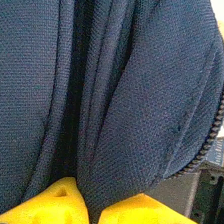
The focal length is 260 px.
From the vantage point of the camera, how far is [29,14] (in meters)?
0.079

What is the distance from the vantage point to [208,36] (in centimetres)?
7.2

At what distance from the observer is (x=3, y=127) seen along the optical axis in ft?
0.257

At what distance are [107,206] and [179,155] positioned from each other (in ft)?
0.081

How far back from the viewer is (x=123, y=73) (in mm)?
73

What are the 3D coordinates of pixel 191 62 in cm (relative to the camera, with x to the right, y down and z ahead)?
(2.1, -1.3, 7.1)

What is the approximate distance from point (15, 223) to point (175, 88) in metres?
0.053

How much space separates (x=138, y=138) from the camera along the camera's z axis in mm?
67

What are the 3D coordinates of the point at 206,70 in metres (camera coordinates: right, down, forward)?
(0.025, -0.011, 0.070)

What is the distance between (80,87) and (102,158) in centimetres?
2.9

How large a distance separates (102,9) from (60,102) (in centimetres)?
3.1

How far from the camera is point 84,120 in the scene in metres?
0.078

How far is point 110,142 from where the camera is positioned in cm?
7.0

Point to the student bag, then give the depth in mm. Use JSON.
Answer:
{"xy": [10, 73], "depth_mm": 78}

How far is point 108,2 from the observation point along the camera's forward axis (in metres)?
0.077
